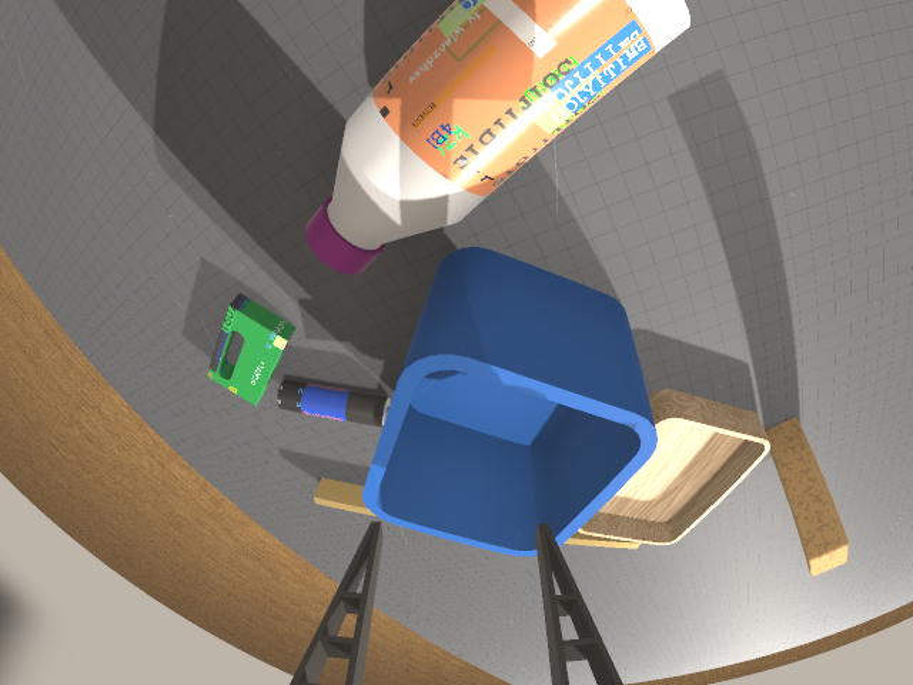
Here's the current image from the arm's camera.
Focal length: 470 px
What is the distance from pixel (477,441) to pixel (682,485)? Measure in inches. 5.8
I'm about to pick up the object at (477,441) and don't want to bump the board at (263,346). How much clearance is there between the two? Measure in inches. 2.5
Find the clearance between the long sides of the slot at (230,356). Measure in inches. 0.4
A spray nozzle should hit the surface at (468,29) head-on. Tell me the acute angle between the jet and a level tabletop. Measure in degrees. 54
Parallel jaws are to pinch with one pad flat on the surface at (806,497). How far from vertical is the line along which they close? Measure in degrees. 90
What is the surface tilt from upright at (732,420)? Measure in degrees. 0
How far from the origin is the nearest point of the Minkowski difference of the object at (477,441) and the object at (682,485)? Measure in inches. 1.3
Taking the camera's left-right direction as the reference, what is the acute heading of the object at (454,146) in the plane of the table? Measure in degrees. 47
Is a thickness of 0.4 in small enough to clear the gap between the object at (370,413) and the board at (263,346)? no
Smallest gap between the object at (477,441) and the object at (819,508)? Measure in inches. 4.9
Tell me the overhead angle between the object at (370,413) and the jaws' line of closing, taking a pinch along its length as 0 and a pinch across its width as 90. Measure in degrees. 4
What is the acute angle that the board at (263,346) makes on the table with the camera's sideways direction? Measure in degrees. 56
